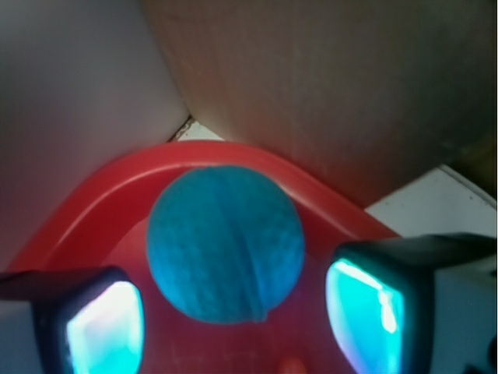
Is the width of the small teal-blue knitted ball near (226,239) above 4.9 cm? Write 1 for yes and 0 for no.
0
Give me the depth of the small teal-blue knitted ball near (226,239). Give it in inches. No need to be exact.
Estimated at 2 in.
